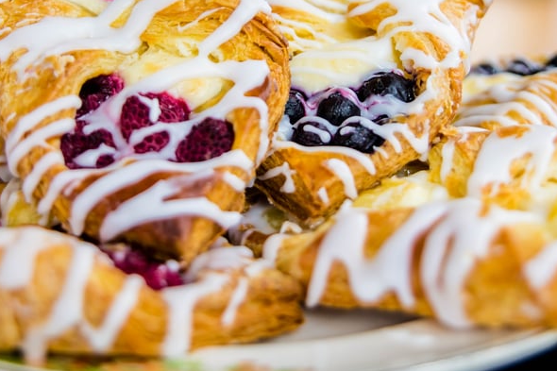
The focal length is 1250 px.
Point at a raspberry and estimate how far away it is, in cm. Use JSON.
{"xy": [145, 267], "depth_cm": 30.1}
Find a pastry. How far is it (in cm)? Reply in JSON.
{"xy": [0, 272], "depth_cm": 28.2}
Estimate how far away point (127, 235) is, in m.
0.30
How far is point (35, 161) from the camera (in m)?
0.32
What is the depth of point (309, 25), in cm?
38.1
